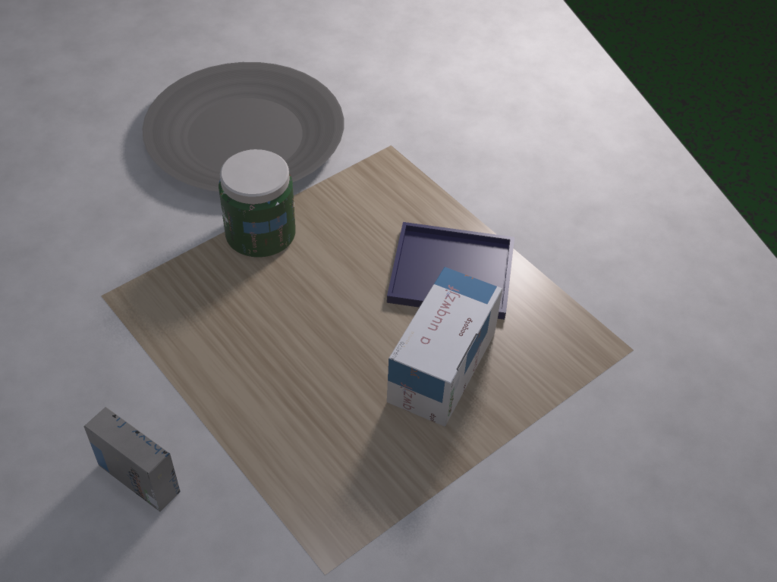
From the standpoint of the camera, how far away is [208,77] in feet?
4.34

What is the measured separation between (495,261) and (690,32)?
1.69m

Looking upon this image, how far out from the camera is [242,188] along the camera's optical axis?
1.07 metres

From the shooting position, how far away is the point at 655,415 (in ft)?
3.33

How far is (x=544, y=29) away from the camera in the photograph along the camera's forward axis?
144.7 cm

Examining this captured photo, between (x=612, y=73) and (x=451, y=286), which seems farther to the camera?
(x=612, y=73)

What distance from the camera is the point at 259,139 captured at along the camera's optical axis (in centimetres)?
126.8

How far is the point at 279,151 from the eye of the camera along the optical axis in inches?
49.37

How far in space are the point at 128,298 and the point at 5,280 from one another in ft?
0.47

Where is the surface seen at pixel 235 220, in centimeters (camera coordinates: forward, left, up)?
(109.6, 16.9, 7.8)

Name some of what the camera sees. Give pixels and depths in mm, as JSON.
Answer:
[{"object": "tray", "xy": [452, 252], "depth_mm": 1150}, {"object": "box", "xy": [133, 458], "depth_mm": 885}]

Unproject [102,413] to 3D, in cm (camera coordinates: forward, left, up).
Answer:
(91.5, 26.4, -11.3)

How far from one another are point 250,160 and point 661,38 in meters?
1.75

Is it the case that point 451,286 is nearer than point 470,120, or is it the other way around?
point 451,286

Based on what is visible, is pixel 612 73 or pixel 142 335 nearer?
pixel 142 335

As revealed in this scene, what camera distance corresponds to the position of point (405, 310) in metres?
1.10

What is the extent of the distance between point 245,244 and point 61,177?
0.899 feet

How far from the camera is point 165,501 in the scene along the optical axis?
0.93 meters
